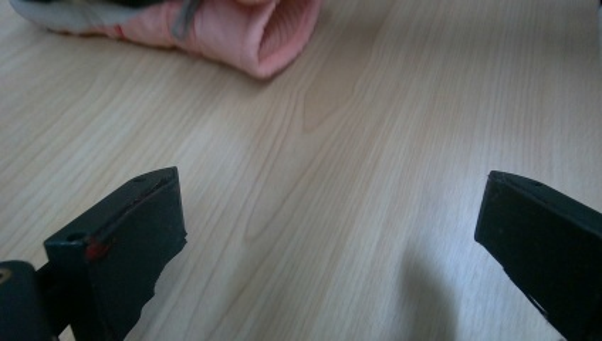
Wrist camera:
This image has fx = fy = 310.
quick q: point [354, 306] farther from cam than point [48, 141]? nope
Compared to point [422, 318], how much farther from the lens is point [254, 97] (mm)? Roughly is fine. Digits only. 58
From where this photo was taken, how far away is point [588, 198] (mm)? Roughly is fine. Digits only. 122
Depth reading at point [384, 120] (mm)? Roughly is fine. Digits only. 149
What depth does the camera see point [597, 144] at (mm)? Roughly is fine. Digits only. 135
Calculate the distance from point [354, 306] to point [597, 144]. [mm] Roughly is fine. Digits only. 130
